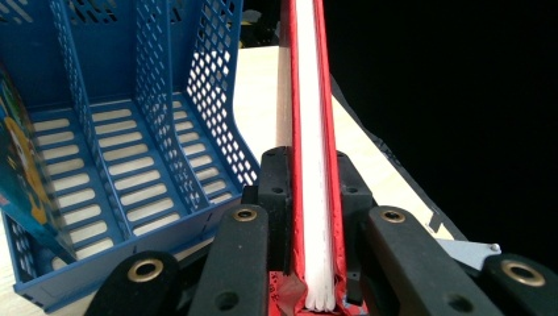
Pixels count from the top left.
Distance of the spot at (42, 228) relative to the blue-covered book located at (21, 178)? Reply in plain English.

Taking depth into account, the blue-covered book located at (21, 178) and the spot at (42, 228) are 4.1 centimeters apart.

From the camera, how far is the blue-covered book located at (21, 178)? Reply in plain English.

The camera is separated from the blue-covered book located at (21, 178) by 21.0 centimeters.

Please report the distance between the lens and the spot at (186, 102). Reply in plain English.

The spot at (186, 102) appears at a camera distance of 49.7 centimeters.

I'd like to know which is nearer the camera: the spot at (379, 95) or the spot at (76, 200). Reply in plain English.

Depth-wise, of the spot at (379, 95) and the spot at (76, 200), the nearer is the spot at (76, 200).

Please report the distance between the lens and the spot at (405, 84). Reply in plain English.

The spot at (405, 84) sits 100.8 centimeters from the camera.

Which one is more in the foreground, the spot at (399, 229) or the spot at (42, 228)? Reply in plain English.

Between the spot at (399, 229) and the spot at (42, 228), the one closer to the camera is the spot at (399, 229).

